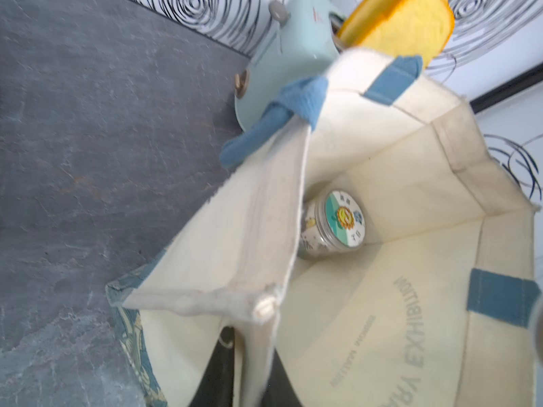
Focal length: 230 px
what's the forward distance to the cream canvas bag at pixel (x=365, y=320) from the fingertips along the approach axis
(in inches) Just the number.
4.1
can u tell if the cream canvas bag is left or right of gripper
right
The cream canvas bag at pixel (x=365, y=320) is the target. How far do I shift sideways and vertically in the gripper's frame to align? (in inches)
right by 5.2, then down by 4.9
